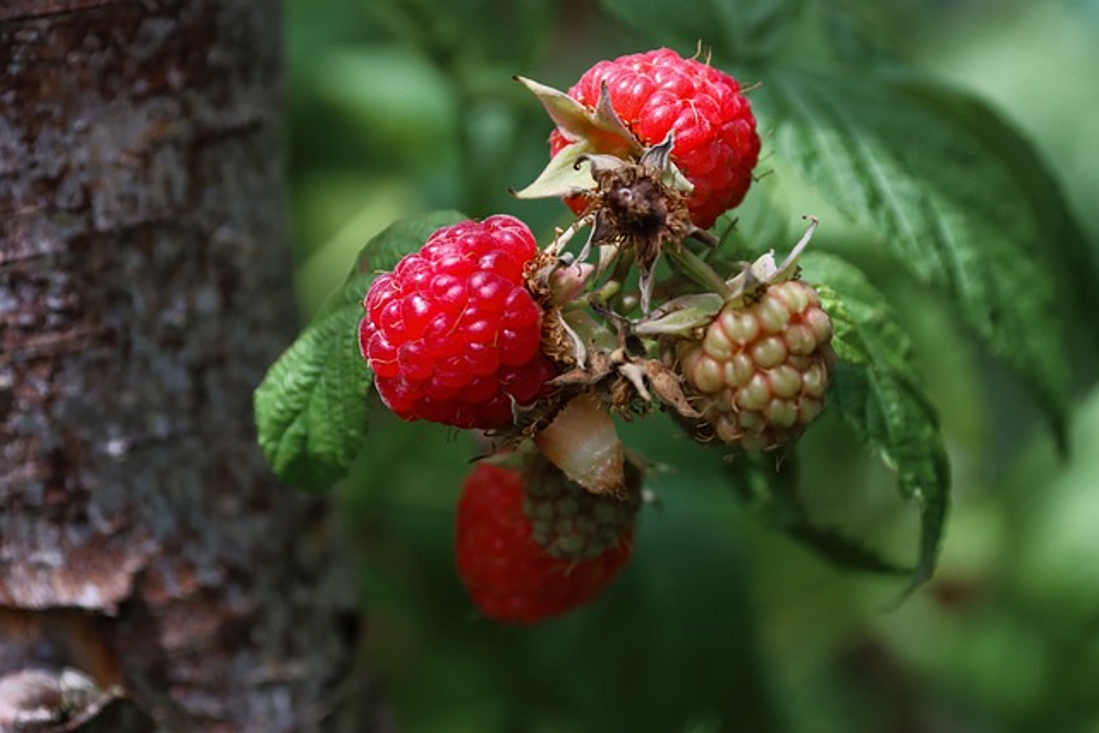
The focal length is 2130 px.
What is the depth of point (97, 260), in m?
0.221
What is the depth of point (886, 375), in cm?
21.3
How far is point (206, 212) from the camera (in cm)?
23.0
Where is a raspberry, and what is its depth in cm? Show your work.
Location: (459, 328)
Endpoints: (435, 421), (486, 218)
Apparent size = sqrt((486 - 435)**2 + (421 - 218)**2) = 209 px
True size ~ 1.9 cm
Depth = focal length * true size / apparent size = 2130 * 1.9 / 209 = 19.4 cm
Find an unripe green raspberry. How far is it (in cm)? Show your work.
Location: (761, 366)
Endpoints: (718, 438), (809, 287)
Apparent size = sqrt((809 - 718)**2 + (438 - 287)**2) = 176 px
True size ~ 1.6 cm
Depth = focal length * true size / apparent size = 2130 * 1.6 / 176 = 19.4 cm
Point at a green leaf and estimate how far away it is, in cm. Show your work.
Location: (933, 208)
Endpoints: (789, 71), (1067, 400)
Apparent size = sqrt((1067 - 789)**2 + (400 - 71)**2) = 431 px
True size ~ 4.8 cm
Depth = focal length * true size / apparent size = 2130 * 4.8 / 431 = 23.7 cm
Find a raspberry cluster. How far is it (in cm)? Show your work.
Location: (596, 332)
Endpoints: (473, 599), (715, 69)
Apparent size = sqrt((715 - 473)**2 + (599 - 69)**2) = 583 px
True size ~ 5.3 cm
Depth = focal length * true size / apparent size = 2130 * 5.3 / 583 = 19.4 cm
